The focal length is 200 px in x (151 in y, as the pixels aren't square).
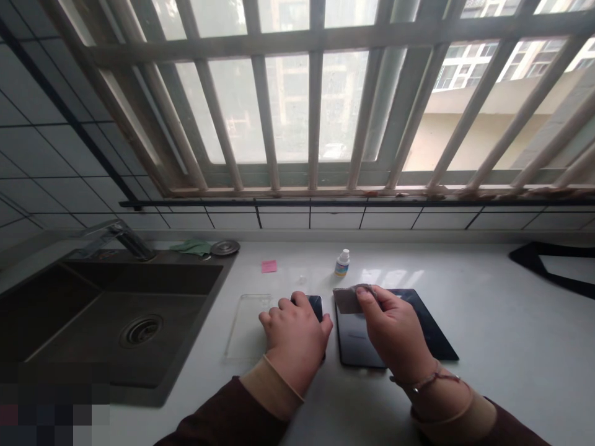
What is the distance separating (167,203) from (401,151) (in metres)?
0.63

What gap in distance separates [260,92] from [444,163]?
0.45 meters

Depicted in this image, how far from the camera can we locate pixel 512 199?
1.678ft

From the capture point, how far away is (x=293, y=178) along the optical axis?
1.685 ft

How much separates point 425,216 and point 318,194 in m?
0.32

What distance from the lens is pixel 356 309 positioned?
322 millimetres

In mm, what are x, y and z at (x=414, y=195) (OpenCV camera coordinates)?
(298, -95, 516)

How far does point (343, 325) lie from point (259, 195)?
44.2cm

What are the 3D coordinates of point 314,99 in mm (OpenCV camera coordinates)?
(31, -316, 385)

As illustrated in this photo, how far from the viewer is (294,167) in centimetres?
49.7

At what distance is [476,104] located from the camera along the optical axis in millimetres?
387

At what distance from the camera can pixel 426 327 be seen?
380mm

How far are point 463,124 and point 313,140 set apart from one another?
0.30m

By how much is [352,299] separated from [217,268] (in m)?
0.39

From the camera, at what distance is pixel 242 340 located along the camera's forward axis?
35.2cm

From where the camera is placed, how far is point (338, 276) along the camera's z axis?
0.49 meters

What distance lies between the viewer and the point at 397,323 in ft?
0.85

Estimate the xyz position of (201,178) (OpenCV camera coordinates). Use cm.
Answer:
(-25.7, -16.1, 52.5)
